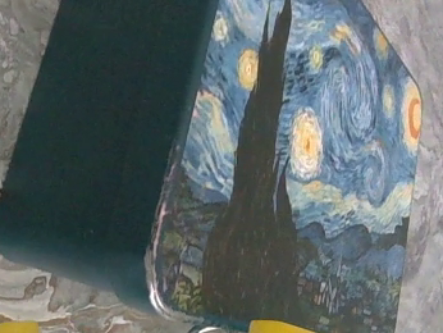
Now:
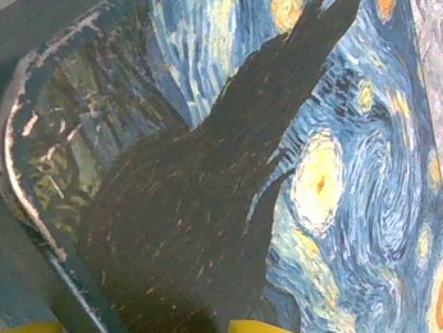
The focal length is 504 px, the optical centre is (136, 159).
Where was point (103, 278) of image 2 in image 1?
moved
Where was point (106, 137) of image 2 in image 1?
moved
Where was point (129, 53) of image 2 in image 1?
moved
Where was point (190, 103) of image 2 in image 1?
moved
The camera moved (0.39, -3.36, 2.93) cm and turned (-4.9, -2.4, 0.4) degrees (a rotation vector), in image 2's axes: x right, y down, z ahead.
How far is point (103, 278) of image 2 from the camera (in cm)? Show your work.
In image 1: it moved, so can't triangulate
Depth by eye: about 7.2 cm
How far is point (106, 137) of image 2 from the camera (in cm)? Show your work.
In image 1: it moved, so can't triangulate
Depth by eye: about 7.1 cm
